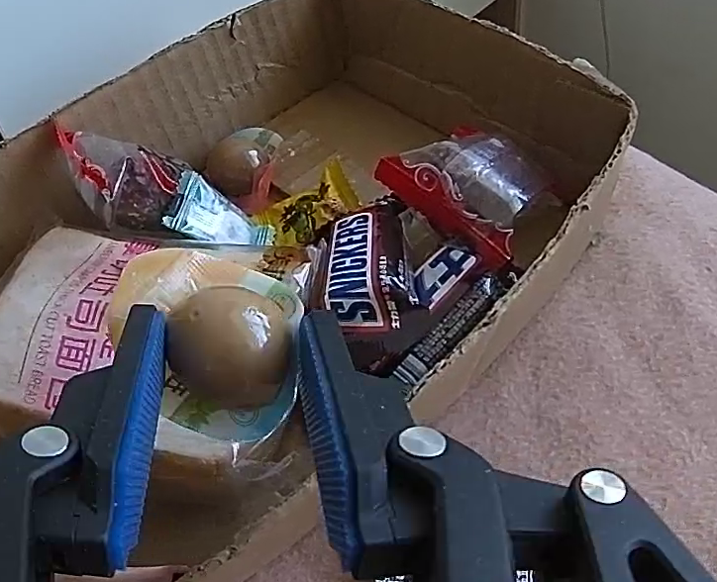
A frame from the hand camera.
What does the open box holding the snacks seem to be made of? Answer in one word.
Cardboard
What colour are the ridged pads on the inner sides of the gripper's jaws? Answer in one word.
Blue
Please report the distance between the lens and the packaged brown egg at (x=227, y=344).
4.5 in
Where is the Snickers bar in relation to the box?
The Snickers bar is inside the box.
